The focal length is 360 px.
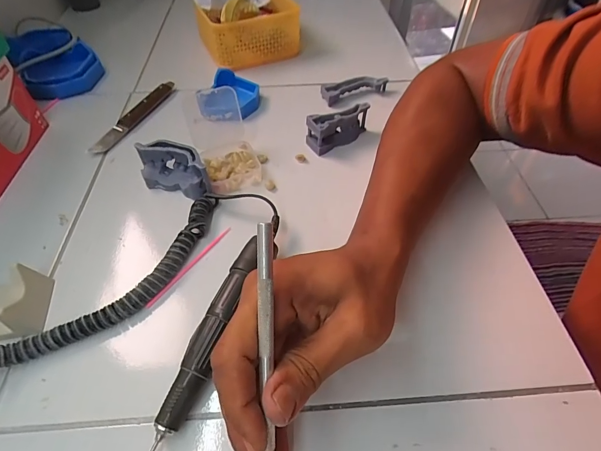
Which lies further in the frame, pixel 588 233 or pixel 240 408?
pixel 588 233

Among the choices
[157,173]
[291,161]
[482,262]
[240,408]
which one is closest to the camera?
[240,408]

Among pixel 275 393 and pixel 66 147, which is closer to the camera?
pixel 275 393

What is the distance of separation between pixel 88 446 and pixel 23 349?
83mm

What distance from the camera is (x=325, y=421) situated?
0.231m

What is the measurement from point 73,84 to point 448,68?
1.457ft

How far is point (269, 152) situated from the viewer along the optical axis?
0.394m

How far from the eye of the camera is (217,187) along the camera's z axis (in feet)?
1.152

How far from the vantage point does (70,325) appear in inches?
10.21

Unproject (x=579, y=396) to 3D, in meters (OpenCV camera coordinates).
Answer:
(0.184, 0.113, 0.238)

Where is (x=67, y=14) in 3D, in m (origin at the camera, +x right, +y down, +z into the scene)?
(-0.414, -0.374, 0.638)

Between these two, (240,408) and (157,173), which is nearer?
(240,408)

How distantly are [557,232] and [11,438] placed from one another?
4.776 ft

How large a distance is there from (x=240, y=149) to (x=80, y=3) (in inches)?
19.55

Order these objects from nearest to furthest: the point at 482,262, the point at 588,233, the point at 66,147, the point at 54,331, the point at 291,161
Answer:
the point at 54,331
the point at 482,262
the point at 291,161
the point at 66,147
the point at 588,233

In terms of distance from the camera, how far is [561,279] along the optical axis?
112.4 cm

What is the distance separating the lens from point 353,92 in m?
0.469

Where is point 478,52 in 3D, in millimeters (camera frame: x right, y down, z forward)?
(174, -169, 351)

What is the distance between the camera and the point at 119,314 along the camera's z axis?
0.876 ft

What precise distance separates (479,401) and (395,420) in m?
0.058

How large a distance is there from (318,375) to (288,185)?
214 millimetres

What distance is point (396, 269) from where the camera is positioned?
235 mm

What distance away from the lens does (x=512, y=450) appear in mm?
221
